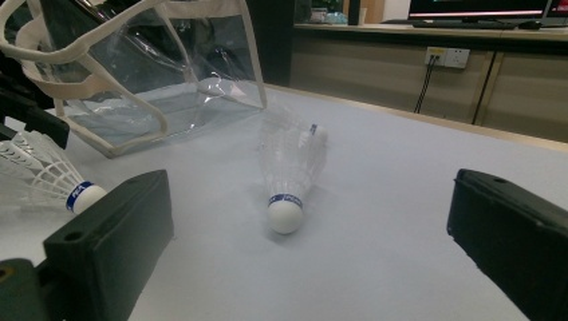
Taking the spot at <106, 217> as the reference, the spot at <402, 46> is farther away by 142.5 cm.
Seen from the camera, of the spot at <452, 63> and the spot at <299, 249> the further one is the spot at <452, 63>.
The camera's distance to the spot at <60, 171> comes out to 23.3 cm.
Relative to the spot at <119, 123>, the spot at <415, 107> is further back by 114.2 cm.
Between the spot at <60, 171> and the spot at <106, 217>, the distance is 22.1 cm.
